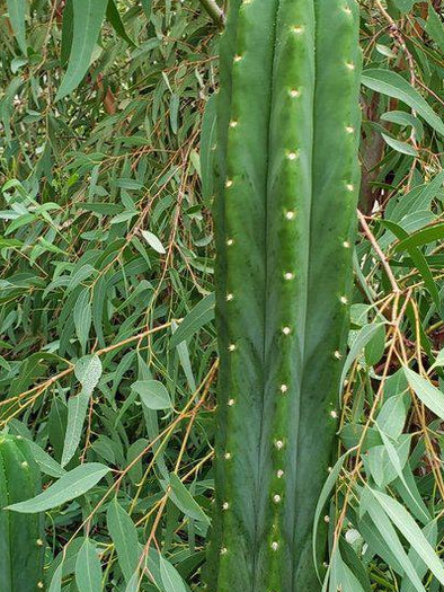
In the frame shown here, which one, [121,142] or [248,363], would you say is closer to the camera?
[248,363]

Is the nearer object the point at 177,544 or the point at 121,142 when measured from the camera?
the point at 177,544

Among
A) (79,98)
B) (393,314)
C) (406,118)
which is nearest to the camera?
(393,314)

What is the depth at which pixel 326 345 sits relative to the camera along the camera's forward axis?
0.84m

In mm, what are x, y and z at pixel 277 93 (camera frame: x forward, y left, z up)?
(851, -44, 160)

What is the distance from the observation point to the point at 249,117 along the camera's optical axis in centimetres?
86

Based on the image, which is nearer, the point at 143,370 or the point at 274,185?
the point at 274,185

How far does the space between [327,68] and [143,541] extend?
2.07ft

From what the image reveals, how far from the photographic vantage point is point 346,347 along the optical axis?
85 centimetres

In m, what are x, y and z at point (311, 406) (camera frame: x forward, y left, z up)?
(0.84, -0.07, -0.09)

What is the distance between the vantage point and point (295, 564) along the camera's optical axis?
82 centimetres

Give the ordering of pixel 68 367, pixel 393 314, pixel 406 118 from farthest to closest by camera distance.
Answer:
1. pixel 68 367
2. pixel 406 118
3. pixel 393 314

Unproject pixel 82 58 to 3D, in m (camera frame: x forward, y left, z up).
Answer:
(0.74, 0.10, 0.17)

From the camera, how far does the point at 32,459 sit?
3.54 ft

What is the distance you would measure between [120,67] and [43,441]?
89 centimetres

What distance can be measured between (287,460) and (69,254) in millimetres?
1043

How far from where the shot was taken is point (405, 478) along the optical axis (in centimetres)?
89

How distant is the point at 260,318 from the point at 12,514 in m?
0.35

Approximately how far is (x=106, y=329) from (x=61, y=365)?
0.16m

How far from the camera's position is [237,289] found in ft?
2.80

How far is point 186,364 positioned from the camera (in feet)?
4.00

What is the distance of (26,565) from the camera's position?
104cm

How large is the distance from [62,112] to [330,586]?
1.70 m
